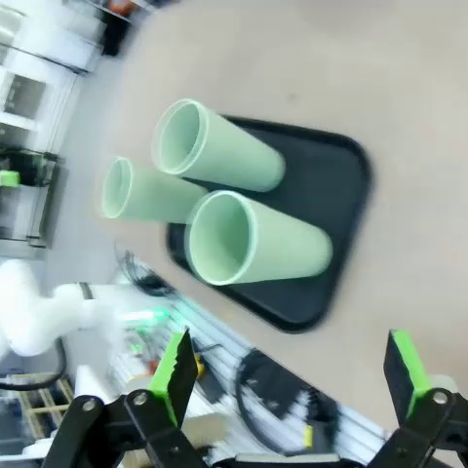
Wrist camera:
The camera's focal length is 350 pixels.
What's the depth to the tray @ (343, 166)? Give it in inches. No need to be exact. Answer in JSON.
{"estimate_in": 17}
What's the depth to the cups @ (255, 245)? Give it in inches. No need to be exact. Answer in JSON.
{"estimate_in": 12}
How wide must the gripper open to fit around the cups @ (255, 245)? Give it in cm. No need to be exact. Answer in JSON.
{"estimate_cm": 8}
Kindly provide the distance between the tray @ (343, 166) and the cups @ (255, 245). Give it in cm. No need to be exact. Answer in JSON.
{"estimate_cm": 20}
